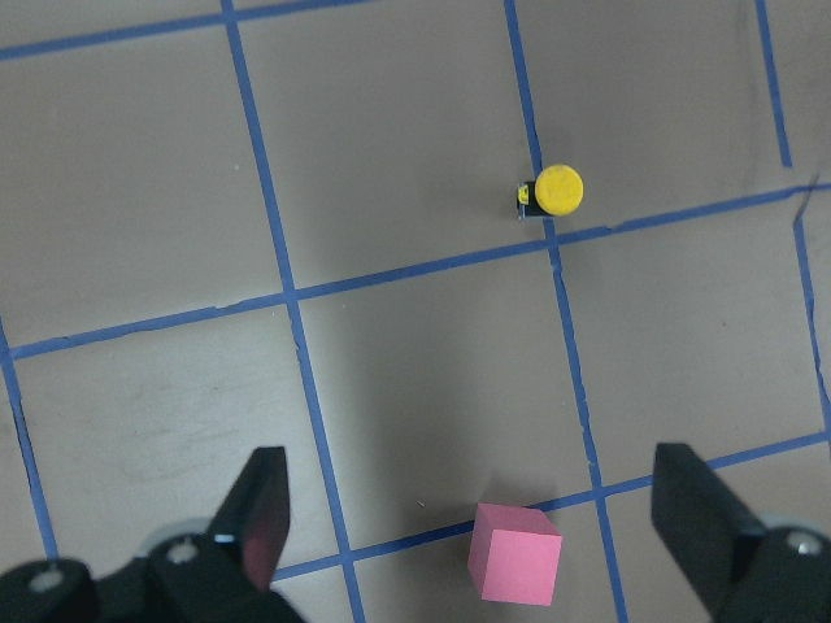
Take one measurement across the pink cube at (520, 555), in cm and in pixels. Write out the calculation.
Real size ~ 7.3 cm
Opposite edges: (472, 548), (558, 562)
Size in pixels = sqrt((558 - 472)**2 + (562 - 548)**2) = 87 px
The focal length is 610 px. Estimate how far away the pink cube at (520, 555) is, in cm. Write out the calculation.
Distance from the camera = focal length * real size / size in pixels = 610 * 7.3 / 87 = 51.2 cm
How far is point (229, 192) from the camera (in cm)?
51.0
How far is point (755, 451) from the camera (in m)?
0.579
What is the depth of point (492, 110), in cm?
53.6
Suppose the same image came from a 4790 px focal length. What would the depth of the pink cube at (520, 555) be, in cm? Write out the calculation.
Distance from the camera = focal length * real size / size in pixels = 4790 * 7.3 / 87 = 401.9 cm
